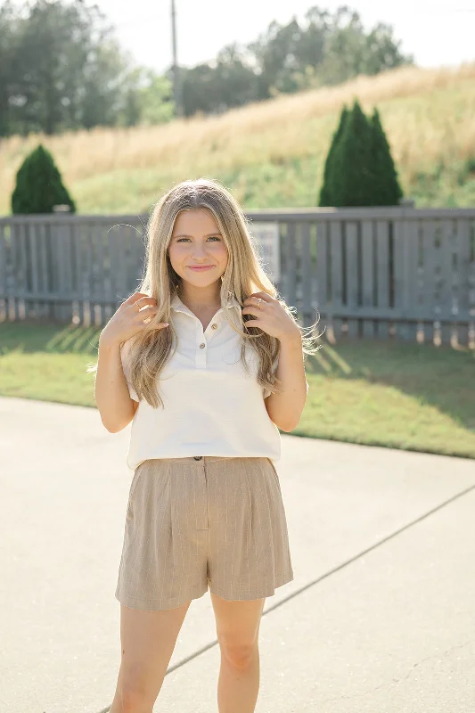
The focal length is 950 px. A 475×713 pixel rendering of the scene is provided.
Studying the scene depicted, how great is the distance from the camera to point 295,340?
7.48ft

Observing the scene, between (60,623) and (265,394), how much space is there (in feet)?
5.07

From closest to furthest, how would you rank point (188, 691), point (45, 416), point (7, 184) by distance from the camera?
point (188, 691), point (45, 416), point (7, 184)

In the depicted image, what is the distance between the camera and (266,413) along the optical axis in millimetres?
2318

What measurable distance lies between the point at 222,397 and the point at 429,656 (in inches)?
54.5

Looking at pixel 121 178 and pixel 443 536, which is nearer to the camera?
pixel 443 536

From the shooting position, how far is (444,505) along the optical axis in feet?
14.9

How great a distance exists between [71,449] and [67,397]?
4.66ft

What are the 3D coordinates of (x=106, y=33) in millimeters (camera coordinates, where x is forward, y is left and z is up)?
(57312, 7887, 19449)

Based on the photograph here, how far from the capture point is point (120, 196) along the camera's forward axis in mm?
19281

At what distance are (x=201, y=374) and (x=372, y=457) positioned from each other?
333 centimetres

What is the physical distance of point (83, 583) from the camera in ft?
12.3

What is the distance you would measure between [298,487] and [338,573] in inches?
43.8

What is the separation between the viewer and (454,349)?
338 inches

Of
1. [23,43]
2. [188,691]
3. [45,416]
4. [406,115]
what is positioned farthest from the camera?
[23,43]

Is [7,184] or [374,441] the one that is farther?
[7,184]

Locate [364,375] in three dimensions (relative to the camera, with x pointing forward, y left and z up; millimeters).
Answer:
(7578, -1014, -153)

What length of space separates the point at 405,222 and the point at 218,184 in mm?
6934

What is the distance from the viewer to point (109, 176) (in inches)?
843

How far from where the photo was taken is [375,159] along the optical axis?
32.5 ft

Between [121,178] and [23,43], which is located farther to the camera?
[23,43]

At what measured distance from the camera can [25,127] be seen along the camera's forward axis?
173ft

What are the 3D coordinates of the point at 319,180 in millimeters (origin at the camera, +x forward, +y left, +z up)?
(16844, -1451, 3114)
